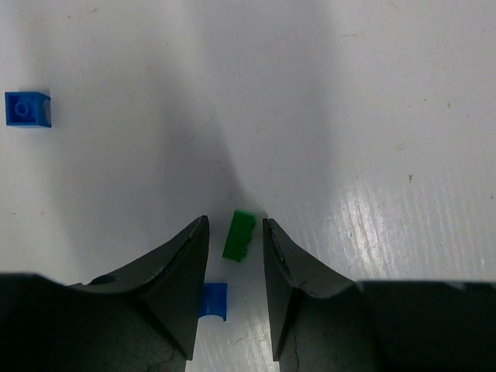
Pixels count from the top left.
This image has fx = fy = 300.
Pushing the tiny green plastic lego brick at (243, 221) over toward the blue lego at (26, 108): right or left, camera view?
Left.
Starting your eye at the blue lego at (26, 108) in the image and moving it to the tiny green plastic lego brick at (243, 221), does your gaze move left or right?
Right.
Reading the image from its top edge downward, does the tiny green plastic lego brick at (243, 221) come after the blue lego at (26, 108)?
Yes.
